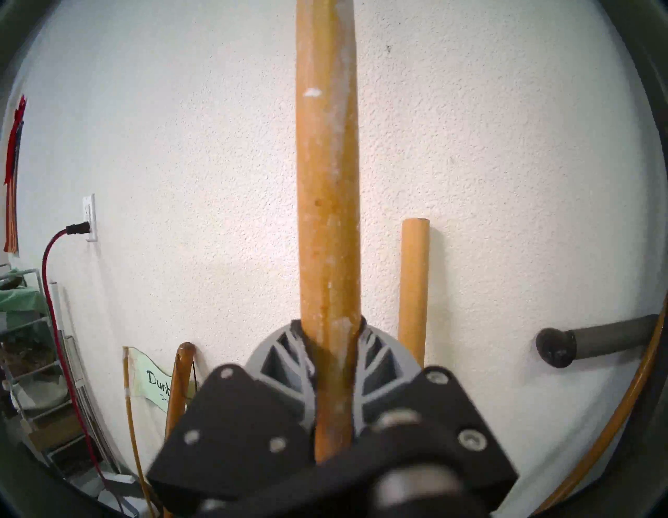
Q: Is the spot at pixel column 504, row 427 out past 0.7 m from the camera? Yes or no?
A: no
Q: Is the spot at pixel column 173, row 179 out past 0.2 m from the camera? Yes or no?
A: yes
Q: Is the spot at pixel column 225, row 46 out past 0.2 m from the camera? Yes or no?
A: yes
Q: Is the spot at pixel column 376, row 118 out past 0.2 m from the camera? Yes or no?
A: yes
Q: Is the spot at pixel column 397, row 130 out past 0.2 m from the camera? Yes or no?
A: yes
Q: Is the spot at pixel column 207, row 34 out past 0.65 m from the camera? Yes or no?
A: no
